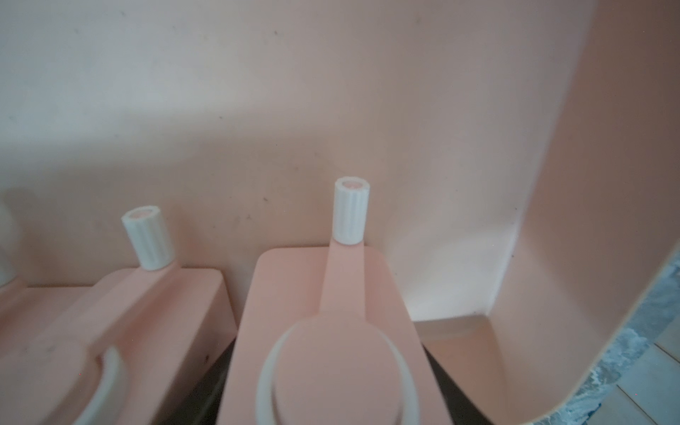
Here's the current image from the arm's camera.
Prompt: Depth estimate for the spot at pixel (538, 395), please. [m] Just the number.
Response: 0.109

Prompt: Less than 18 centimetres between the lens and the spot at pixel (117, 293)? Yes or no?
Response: yes

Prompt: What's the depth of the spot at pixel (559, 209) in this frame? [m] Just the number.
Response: 0.092

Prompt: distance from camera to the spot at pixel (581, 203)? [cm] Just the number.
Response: 8.5

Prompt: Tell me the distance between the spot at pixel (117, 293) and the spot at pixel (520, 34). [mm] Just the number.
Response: 154

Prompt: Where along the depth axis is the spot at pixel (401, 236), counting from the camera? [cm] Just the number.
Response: 11.0

